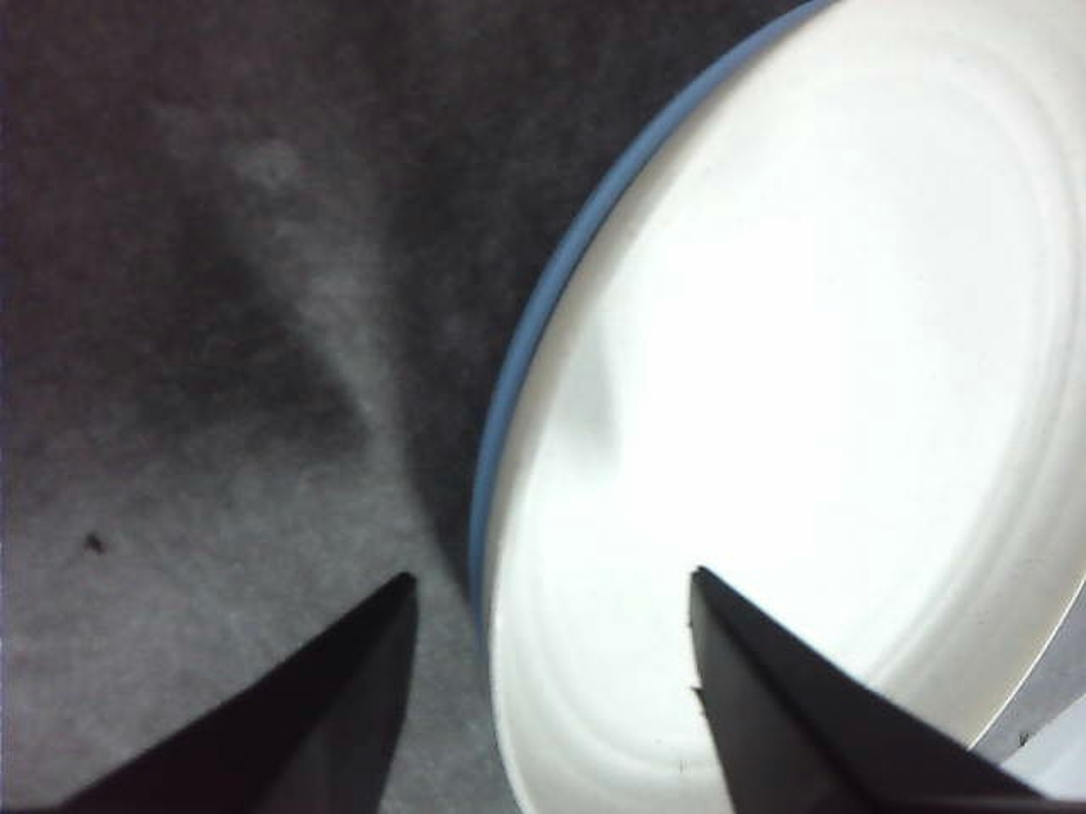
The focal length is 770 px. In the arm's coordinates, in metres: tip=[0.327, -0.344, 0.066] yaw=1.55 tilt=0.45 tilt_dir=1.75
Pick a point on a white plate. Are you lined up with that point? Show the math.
White plate: pixel (805, 385)
Spot straight below the gripper: (506, 536)
Gap right in the picture ~ 0.077 m
Gap up in the picture ~ 0.019 m
Picture right, in the arm's axes = (cos(yaw), sin(yaw)) = (cos(1.55), sin(1.55)) = (0.021, 1.000)
Picture up, in the arm's axes = (-sin(yaw), cos(yaw)) = (-1.000, 0.021)
Move = gap right * picture right + gap up * picture up = 0.077 * (0.021, 1.000) + 0.019 * (-1.000, 0.021) = (-0.017, 0.077) m
Goal = tip + move = (0.327, -0.344) + (-0.017, 0.077) = (0.310, -0.267) m
Length of the move = sqrt((-0.017)**2 + 0.077**2) = 0.079 m
Lined up (within 0.02 m)? 0.079 >= 0.02, so no
